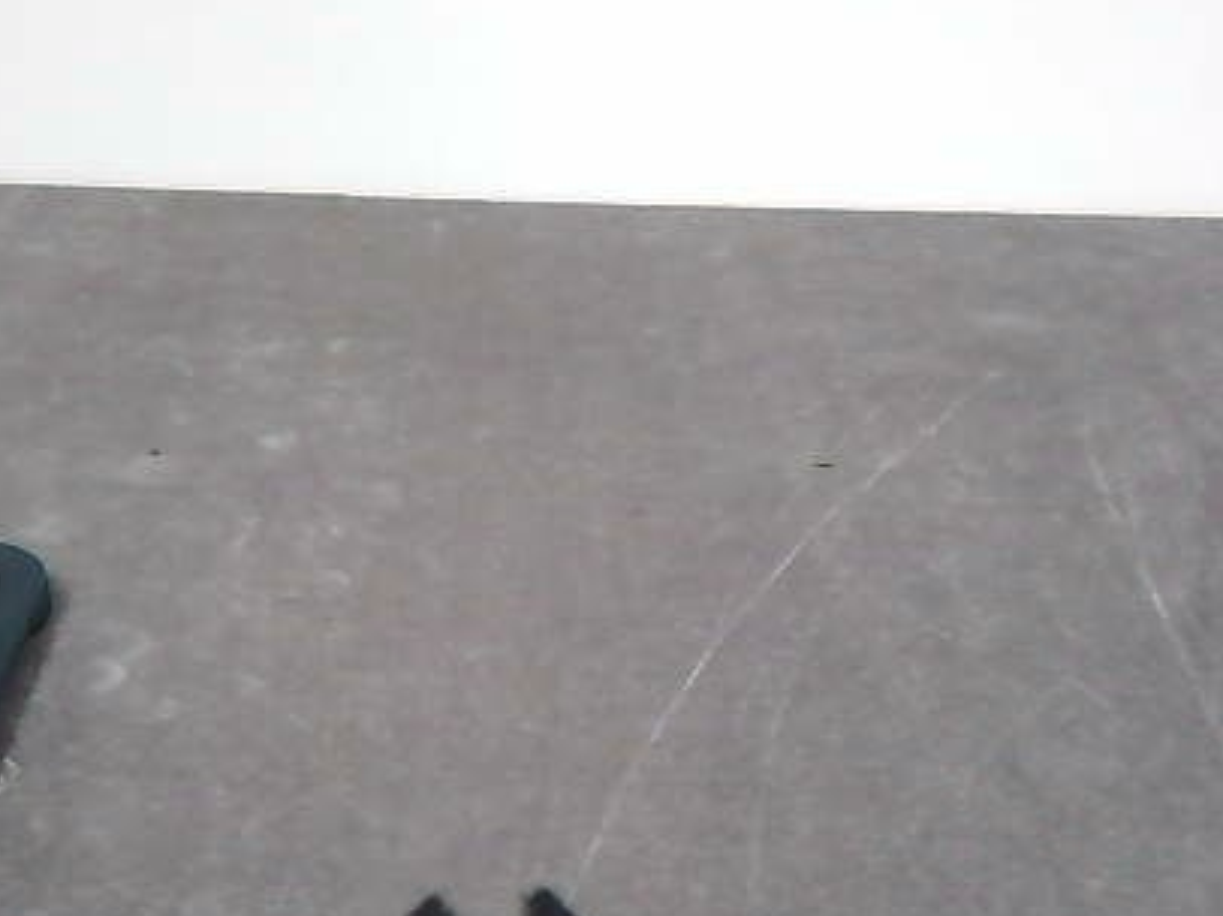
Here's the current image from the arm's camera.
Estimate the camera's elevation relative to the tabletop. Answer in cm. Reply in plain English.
The camera is at 20.9cm.
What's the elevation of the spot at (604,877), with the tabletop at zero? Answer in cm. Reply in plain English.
Its height is 0.0cm.
